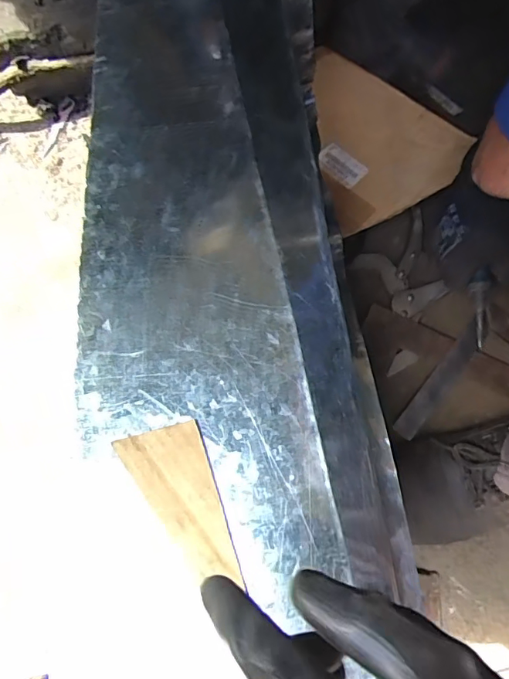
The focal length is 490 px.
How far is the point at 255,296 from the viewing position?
35.3 centimetres

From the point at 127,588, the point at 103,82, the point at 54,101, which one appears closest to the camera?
the point at 103,82

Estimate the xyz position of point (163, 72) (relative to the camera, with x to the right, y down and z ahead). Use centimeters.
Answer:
(-6.9, -20.5, 39.7)

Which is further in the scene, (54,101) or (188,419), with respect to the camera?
(54,101)

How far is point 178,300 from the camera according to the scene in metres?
0.355

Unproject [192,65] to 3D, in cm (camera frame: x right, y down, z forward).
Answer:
(-4.7, -21.1, 39.5)

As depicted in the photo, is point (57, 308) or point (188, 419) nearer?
point (188, 419)

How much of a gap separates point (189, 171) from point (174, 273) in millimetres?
81

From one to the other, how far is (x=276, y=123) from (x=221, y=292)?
0.464ft

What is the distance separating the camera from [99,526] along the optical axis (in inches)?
23.40

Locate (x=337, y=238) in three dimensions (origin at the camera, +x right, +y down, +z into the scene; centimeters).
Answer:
(8.1, -9.7, 47.6)

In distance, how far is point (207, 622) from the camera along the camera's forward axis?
555 millimetres

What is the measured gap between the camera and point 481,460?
46.7cm

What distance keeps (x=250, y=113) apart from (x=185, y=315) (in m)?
0.164

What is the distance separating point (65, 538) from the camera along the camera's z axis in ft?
1.918

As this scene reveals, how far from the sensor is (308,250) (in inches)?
14.24

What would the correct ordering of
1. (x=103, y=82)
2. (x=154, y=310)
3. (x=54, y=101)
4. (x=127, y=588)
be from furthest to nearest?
(x=54, y=101), (x=127, y=588), (x=103, y=82), (x=154, y=310)

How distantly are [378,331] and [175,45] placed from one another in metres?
0.361

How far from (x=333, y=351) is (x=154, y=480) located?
0.494ft

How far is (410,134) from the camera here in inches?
24.91

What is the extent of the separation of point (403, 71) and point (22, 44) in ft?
1.562

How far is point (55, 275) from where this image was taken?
61.1cm

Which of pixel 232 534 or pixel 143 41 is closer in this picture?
pixel 232 534
